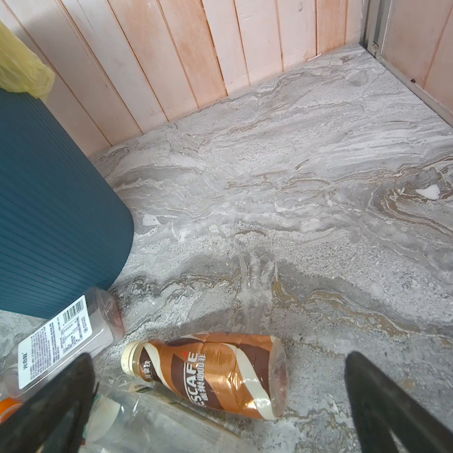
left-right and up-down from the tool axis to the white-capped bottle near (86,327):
5.6 in left, 5.4 in down
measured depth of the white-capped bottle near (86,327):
11.1 in
